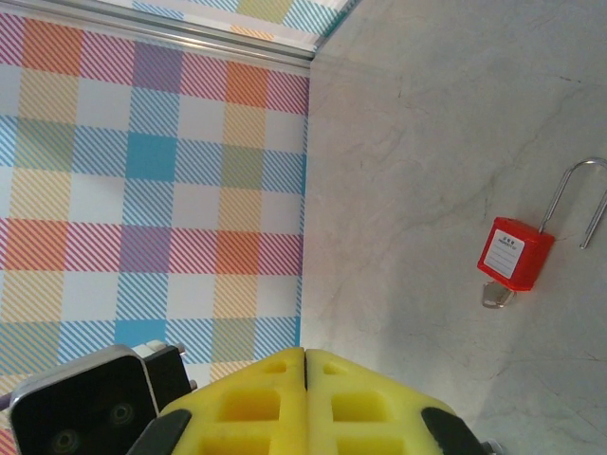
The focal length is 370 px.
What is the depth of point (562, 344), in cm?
25.5
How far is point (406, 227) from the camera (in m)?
0.430
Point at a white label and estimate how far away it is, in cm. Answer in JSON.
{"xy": [505, 251], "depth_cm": 27.9}
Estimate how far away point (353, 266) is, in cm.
54.3
